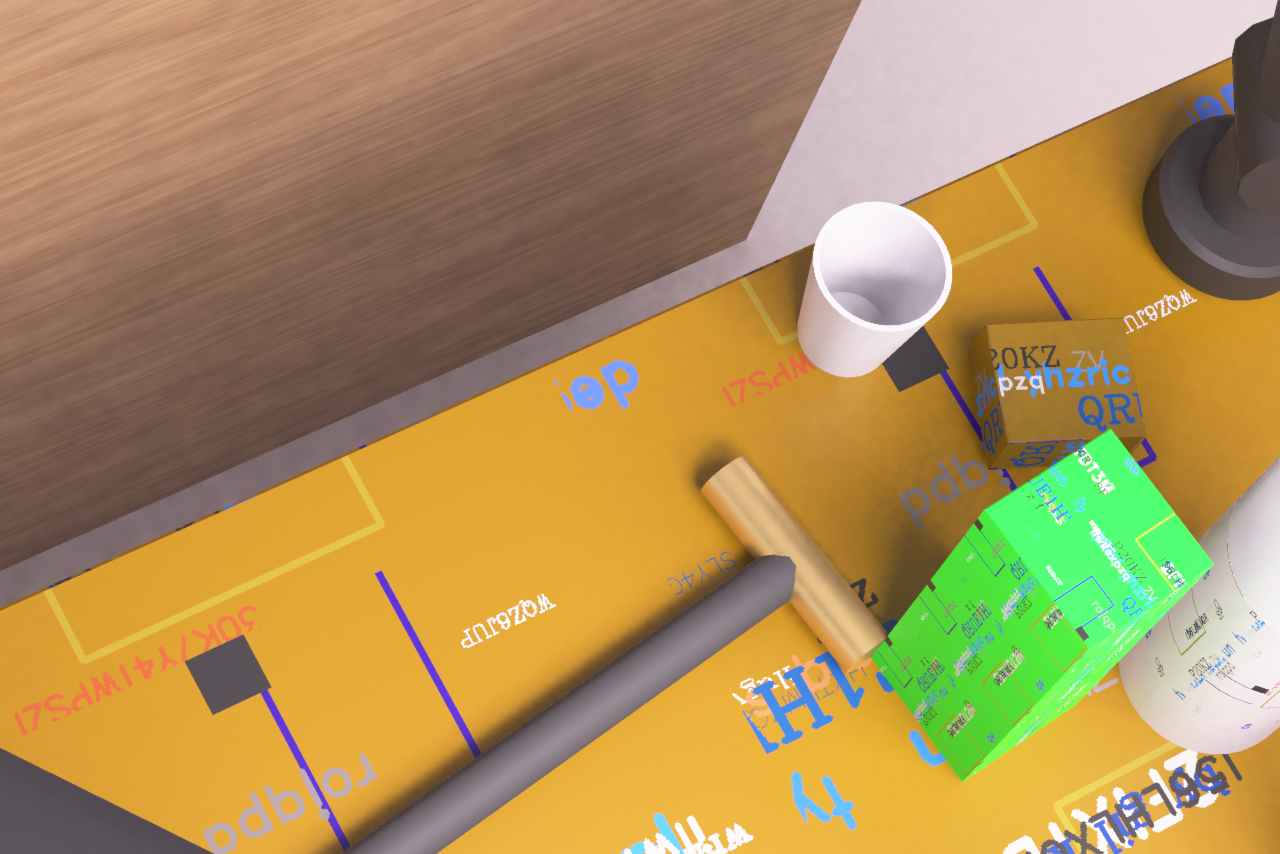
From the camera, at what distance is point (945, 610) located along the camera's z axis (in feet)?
4.83

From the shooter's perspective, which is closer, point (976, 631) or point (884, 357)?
point (976, 631)

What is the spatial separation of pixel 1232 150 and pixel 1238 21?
3.834ft

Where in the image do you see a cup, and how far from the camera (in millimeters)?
(872, 284), 1626 millimeters

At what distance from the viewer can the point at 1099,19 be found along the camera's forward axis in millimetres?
2723

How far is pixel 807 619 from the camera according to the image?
5.102 ft

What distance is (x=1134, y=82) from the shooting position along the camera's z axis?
8.878 ft

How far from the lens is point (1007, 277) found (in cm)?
166.0

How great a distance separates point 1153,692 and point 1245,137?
0.869 feet

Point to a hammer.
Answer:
(652, 664)

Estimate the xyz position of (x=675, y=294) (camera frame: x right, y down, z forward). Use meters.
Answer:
(0.027, -0.102, 2.559)

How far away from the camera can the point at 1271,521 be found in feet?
4.60

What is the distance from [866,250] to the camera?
5.263ft

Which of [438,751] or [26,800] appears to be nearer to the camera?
[26,800]

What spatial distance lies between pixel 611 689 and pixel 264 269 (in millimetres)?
686

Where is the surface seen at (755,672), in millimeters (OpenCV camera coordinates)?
(54, 115, 1556)

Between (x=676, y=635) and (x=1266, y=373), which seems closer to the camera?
(x=676, y=635)

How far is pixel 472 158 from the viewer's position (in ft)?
7.01

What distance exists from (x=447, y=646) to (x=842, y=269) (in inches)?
10.65
